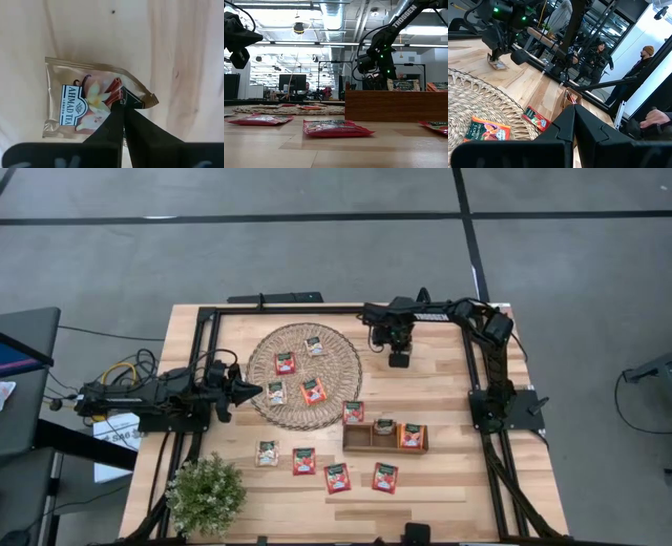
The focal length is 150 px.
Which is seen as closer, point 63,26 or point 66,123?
point 63,26

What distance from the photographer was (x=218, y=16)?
0.314 feet

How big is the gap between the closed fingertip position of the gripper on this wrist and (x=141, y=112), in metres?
0.026

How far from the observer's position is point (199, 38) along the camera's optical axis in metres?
0.102

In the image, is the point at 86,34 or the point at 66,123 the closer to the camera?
the point at 86,34

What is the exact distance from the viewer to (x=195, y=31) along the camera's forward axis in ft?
0.323

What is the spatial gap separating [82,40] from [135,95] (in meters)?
0.051

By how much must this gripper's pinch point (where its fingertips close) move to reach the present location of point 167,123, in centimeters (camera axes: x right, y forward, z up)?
(4.4, 3.4, -1.8)

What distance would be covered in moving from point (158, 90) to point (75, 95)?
64 mm

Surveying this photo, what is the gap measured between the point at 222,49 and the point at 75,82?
0.347 feet

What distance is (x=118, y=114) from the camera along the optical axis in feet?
0.295

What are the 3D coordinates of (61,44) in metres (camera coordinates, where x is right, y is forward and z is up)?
(-0.029, 0.087, 0.023)

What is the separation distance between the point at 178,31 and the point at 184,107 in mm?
71

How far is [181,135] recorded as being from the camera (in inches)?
6.26

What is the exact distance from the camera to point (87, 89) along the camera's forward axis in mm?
95

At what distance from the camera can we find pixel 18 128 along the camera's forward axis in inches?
4.51

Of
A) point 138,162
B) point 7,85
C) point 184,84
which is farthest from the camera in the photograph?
point 184,84

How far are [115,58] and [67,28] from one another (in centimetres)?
3.4

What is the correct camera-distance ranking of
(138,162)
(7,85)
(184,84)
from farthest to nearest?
(184,84), (7,85), (138,162)

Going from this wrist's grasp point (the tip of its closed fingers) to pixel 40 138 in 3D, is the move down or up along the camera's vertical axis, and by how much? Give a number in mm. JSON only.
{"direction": "down", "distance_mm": 27}

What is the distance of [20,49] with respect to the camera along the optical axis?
0.275 ft

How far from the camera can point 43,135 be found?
0.119m

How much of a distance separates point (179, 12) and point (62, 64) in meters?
0.076

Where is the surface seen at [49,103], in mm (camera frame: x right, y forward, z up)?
(-42, 101, -13)

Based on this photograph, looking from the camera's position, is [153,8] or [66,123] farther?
[66,123]

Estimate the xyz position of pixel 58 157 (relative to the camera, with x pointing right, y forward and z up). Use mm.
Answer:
(-13, 36, -18)

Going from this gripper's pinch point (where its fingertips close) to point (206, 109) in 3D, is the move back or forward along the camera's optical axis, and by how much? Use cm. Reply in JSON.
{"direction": "forward", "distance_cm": 3.3}
